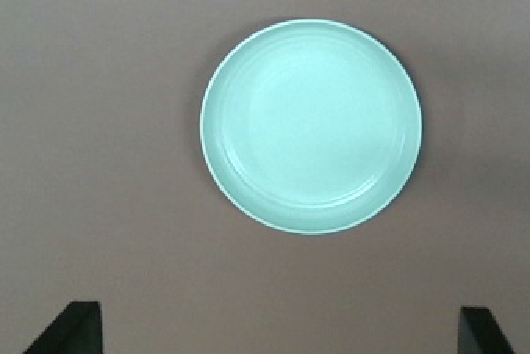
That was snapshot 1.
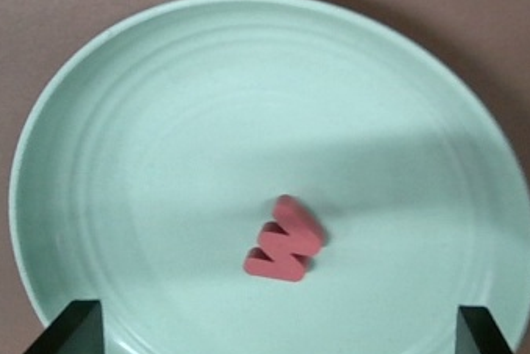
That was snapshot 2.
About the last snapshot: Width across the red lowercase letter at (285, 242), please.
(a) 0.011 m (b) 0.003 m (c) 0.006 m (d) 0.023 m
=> d
